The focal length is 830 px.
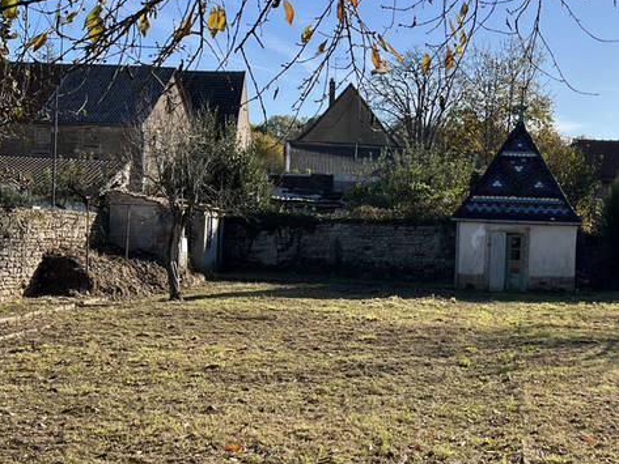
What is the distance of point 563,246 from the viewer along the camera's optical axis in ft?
81.4

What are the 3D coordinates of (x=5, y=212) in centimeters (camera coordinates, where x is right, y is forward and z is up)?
(-554, 1682, 34)

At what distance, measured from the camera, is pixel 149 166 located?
2403 cm

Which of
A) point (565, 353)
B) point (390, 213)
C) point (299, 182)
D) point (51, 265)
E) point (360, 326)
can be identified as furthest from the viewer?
point (299, 182)

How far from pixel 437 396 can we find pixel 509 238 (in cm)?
1724

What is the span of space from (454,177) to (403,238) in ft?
12.1

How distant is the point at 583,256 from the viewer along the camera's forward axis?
87.0ft

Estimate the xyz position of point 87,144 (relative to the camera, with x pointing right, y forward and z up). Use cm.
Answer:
(-771, 3164, 309)

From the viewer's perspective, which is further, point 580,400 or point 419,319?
point 419,319

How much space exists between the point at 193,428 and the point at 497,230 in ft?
62.7

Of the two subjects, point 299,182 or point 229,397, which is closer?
point 229,397

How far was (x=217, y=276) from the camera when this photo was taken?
27165mm

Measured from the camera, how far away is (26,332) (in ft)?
43.3

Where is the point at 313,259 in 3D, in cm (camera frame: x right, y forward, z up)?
(22, 2805, -93)

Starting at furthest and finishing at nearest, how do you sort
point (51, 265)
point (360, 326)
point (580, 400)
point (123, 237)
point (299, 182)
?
point (299, 182), point (123, 237), point (51, 265), point (360, 326), point (580, 400)

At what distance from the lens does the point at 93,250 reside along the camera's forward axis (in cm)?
2185

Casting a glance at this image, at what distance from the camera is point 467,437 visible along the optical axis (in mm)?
6740

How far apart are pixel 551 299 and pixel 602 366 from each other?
1181 centimetres

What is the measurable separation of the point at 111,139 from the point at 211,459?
26.8 meters

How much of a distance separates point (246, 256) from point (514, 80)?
706 inches

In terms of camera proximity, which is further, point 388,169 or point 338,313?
point 388,169

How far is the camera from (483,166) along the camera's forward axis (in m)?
40.6

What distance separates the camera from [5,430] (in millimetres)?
7156
